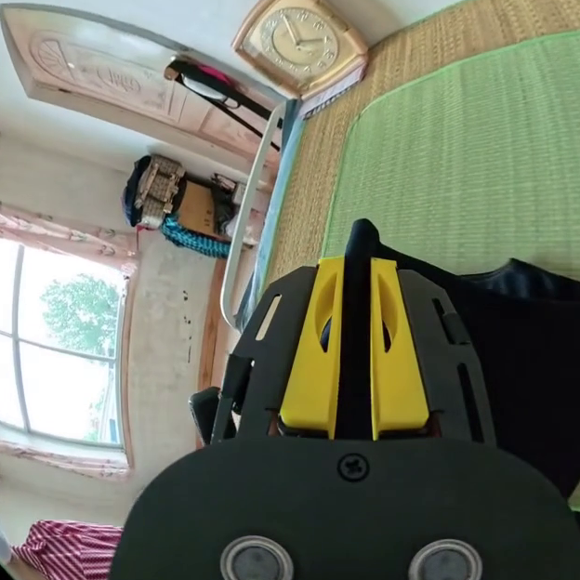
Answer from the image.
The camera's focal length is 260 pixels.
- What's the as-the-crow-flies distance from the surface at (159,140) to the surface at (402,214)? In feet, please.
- 8.0 feet
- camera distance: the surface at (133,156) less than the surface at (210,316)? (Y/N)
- Y
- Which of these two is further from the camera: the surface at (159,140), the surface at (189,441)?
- The surface at (189,441)
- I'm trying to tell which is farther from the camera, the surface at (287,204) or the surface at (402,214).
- The surface at (287,204)
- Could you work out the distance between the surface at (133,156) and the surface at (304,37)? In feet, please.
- 8.3 feet
